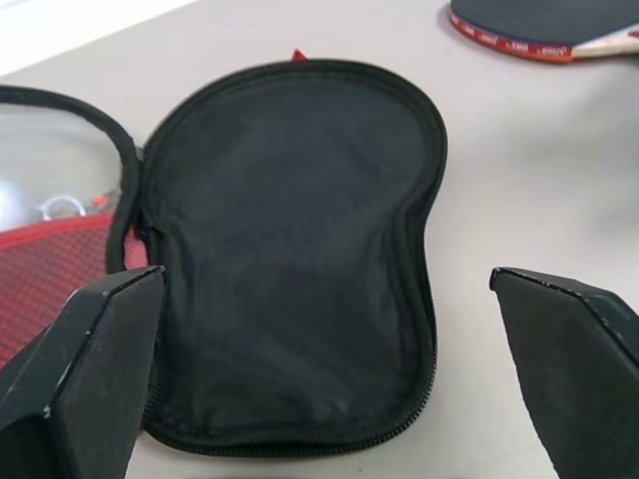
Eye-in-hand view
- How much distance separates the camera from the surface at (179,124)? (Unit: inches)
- The surface at (179,124) sits about 12.2in away.
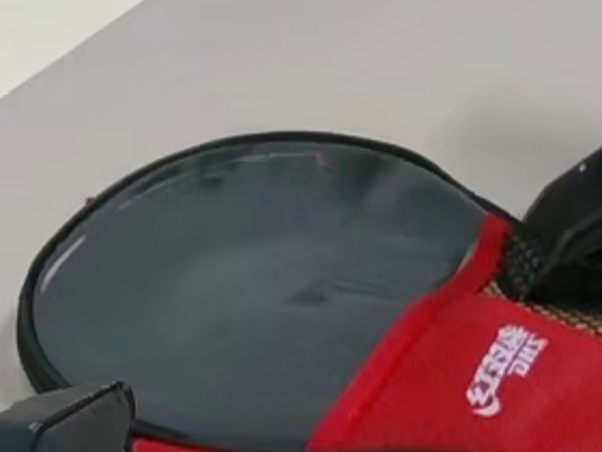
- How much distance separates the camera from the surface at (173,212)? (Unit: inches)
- The surface at (173,212) sits about 14.3in away.
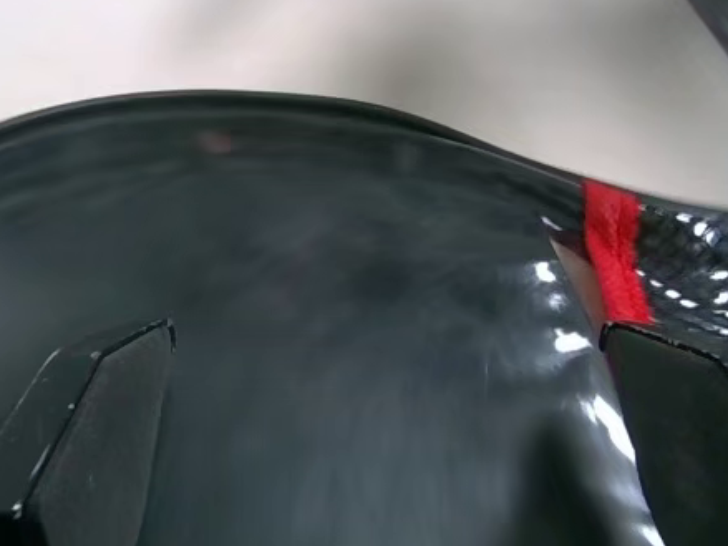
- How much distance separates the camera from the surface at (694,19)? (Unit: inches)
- The surface at (694,19) sits about 11.9in away.
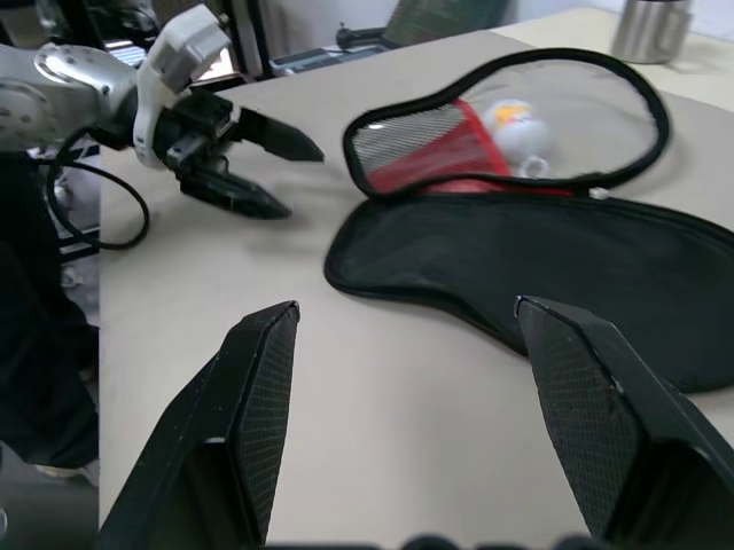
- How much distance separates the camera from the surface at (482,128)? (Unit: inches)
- The surface at (482,128) sits about 14.8in away.
